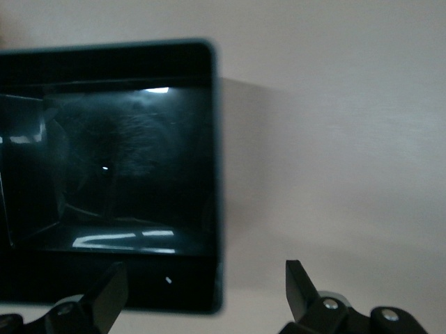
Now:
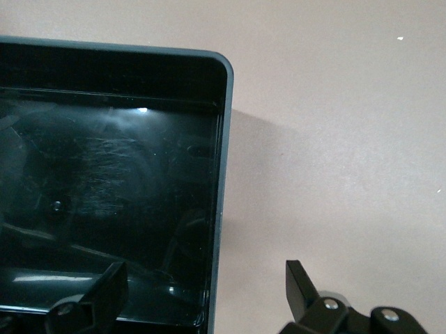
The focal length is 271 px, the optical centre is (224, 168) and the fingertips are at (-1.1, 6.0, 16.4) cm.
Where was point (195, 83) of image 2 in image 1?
[195, 62]
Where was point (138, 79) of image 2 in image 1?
[151, 65]
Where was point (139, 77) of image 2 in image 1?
[151, 63]
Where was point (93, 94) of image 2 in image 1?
[118, 81]
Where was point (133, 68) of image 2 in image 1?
[147, 57]
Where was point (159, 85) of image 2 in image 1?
[168, 67]
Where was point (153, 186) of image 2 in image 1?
[175, 149]
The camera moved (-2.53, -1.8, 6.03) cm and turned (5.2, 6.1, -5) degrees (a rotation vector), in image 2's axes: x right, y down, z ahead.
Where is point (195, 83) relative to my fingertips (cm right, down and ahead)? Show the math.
Same point in image 1: (195, 62)
Lens distortion: small
With the camera's turn undone = (195, 62) rotated by (-5.2, -6.1, 5) degrees = (175, 85)
Disparity in x = 175 - 195 = -20 px
Pixels from centre = 175 - 224 = -49 px
Depth = (focal length * move right - pixels from centre * move ahead) / disparity = (271 * (-2.53) - (-49) * 6.03) / (-20) = (-685.63 - (-295.47)) / (-20) = -390.16 / (-20) = 19.5 cm
Right of the camera = (x - centre x) * depth / focal length = (195 - 224) * 19.5 / 271 = -2.1 cm
Down from the camera = (y - centre y) * depth / focal length = (83 - 168) * 19.5 / 271 = -6.1 cm
From the fingertips = (right, down, depth) - fingertips = (-2.1, -6.1, 19.5) - (-1.1, 6.0, 16.4) = (-1.0, -12.1, 3.1) cm
Between the fingers? no
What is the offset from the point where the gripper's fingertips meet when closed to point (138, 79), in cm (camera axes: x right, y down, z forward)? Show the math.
Same point in image 1: (151, 65)
Lens distortion: small
With the camera's turn undone = (151, 65) rotated by (-5.2, -6.1, 5) degrees = (130, 82)
Disparity in x = 130 - 138 = -8 px, too small to triangulate
Depth by eye: about 19.9 cm
Right of the camera = (x - centre x) * depth / focal length = (138 - 224) * 19.9 / 271 = -6.3 cm
Down from the camera = (y - centre y) * depth / focal length = (79 - 168) * 19.9 / 271 = -6.5 cm
From the fingertips = (right, down, depth) - fingertips = (-6.3, -6.5, 19.9) - (-1.1, 6.0, 16.4) = (-5.2, -12.5, 3.5) cm
Between the fingers? no
